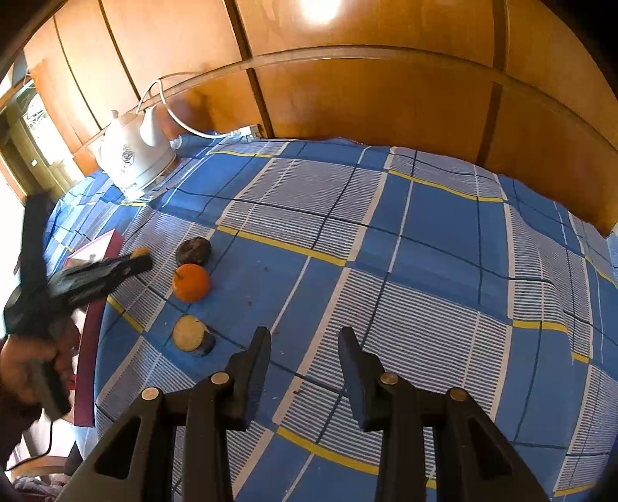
Which of these is closer to the viewer: the wooden wall near (367, 97) or the pale cut fruit near (189, 332)? -> pale cut fruit
depth of the surface at (314, 232)
I need it in millimetres. -> 246
What's the length of the vector from the surface at (143, 138) to the wooden wall near (367, 97)? I need it in millimetres. -> 396
Depth order question: does the surface at (391, 329) come after the surface at (175, 242) going away from the camera? Reply YES or NO. -> NO
Could you check if the surface at (254, 155) is closer to the camera than 500 mm? Reply YES or NO. -> YES
Please tell me the depth of the surface at (143, 138) as seen from the camera. I need it in millimetres. -> 318
What is the distance between the camera and the surface at (335, 77)? I need it in millimetres. -> 267
The surface at (156, 384) closer than 70 mm to the lens? Reply YES or NO. -> NO
